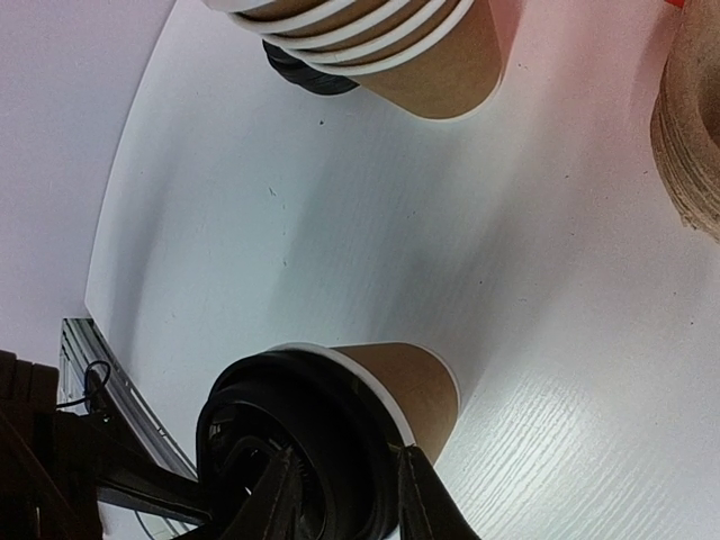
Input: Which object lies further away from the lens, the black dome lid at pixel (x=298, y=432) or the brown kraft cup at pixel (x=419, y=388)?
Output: the brown kraft cup
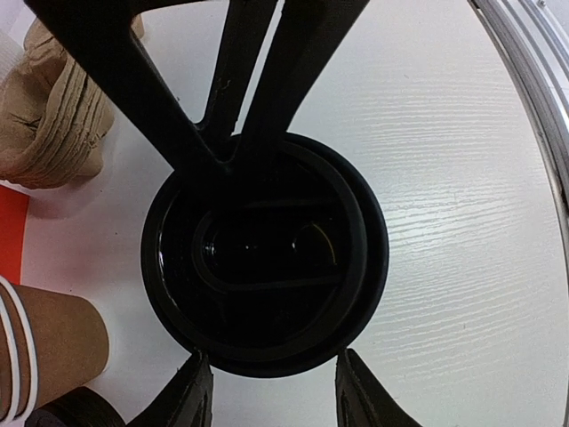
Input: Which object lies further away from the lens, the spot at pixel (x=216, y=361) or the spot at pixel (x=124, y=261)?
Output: the spot at pixel (x=124, y=261)
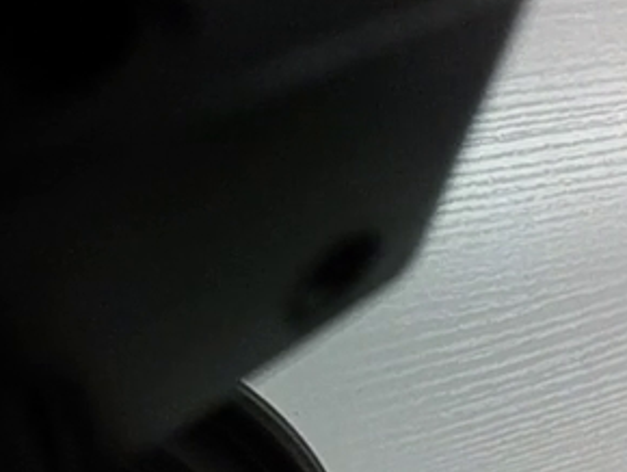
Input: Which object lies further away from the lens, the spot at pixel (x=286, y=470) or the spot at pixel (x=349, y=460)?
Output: the spot at pixel (x=349, y=460)
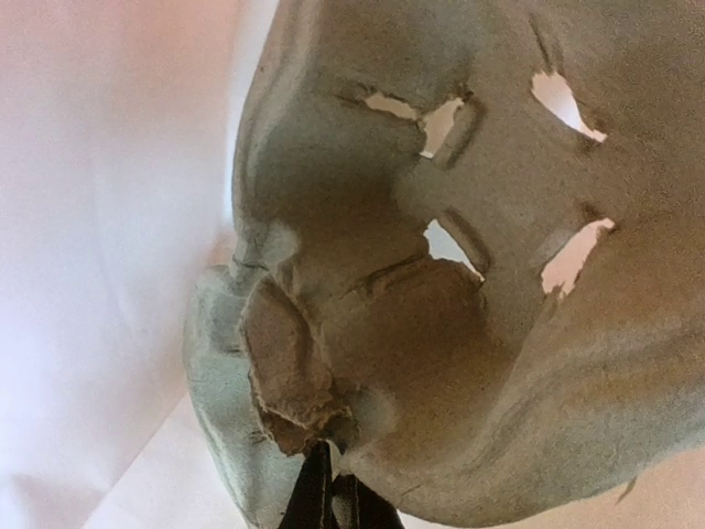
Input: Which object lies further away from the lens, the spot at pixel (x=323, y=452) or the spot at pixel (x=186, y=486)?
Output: the spot at pixel (x=186, y=486)
